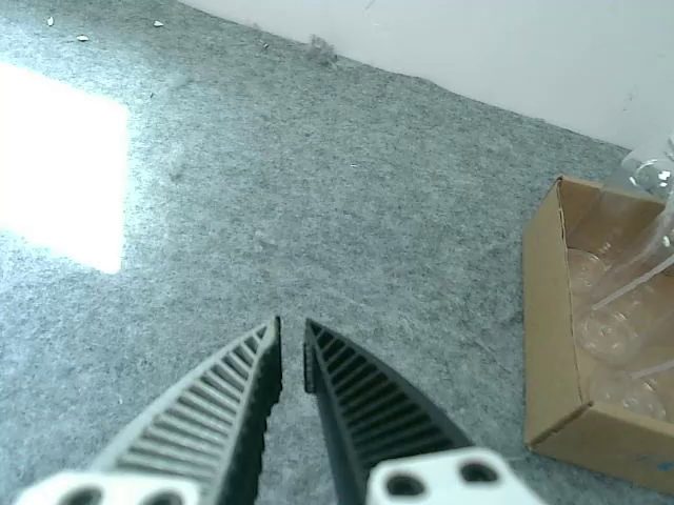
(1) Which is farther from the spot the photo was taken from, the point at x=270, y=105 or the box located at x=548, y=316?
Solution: the point at x=270, y=105
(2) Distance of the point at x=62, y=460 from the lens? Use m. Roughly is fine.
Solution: around 0.23 meters
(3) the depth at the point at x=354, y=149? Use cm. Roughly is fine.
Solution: around 42 centimeters
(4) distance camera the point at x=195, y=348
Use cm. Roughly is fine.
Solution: around 28 centimeters
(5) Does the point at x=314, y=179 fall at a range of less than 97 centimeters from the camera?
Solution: yes
